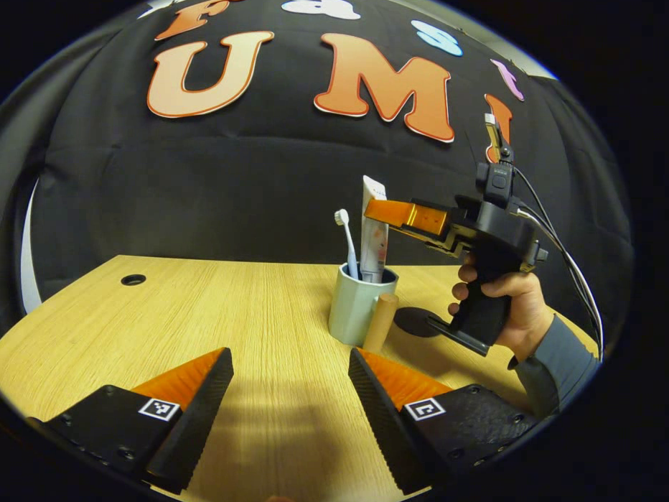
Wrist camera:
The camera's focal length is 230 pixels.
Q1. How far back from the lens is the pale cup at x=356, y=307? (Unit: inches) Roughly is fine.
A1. 11 inches

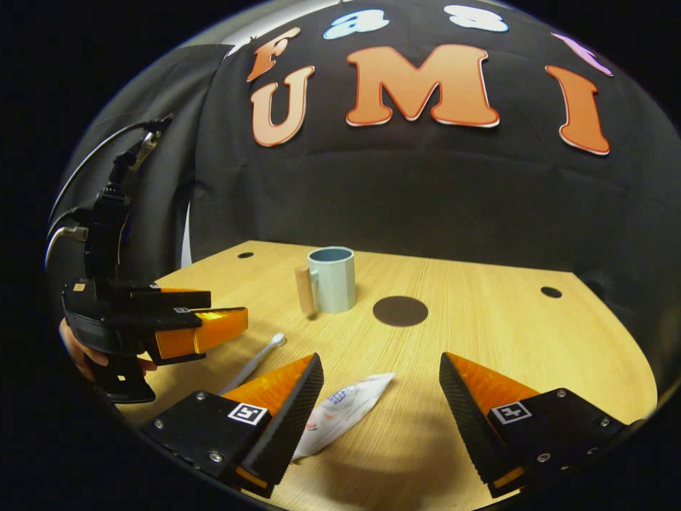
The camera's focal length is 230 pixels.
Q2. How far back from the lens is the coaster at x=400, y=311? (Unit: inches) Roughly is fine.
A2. 14 inches

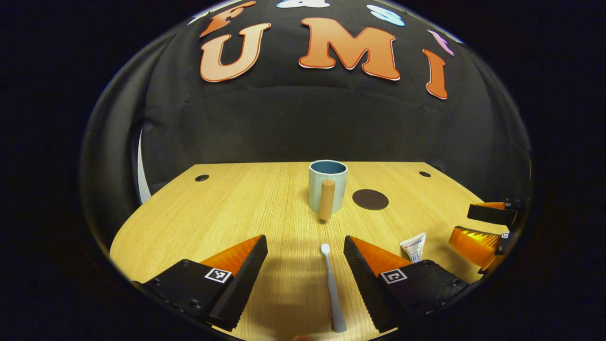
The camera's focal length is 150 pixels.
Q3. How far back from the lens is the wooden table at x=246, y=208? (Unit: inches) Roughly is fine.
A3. 12 inches

